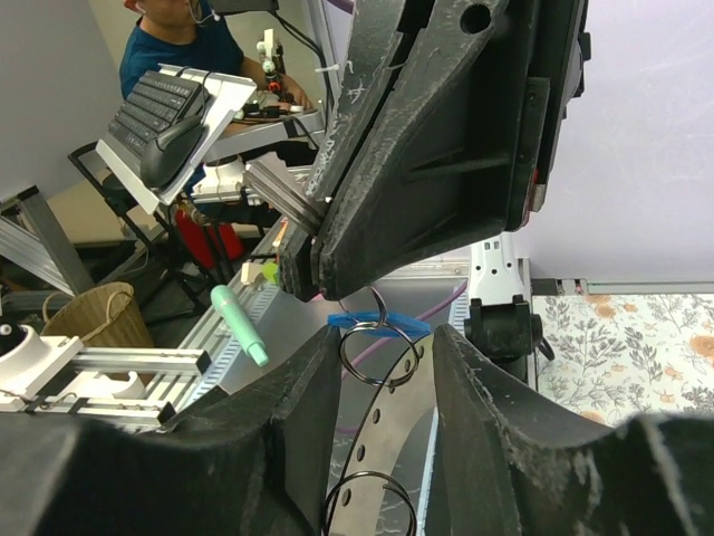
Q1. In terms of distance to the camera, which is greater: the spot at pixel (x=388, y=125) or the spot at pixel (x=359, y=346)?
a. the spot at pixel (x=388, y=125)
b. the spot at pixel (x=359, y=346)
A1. b

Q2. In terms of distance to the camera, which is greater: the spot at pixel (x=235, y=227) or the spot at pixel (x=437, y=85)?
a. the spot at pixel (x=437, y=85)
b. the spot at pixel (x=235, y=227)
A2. b

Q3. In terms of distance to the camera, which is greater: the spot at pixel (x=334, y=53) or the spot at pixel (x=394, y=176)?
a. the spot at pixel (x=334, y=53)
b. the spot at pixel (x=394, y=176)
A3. a

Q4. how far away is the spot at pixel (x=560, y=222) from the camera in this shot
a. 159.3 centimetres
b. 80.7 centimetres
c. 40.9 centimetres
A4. b

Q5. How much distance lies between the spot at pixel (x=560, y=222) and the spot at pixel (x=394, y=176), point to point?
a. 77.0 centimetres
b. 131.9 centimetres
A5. a

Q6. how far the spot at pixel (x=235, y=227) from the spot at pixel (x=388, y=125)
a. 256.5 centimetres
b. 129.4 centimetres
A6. a

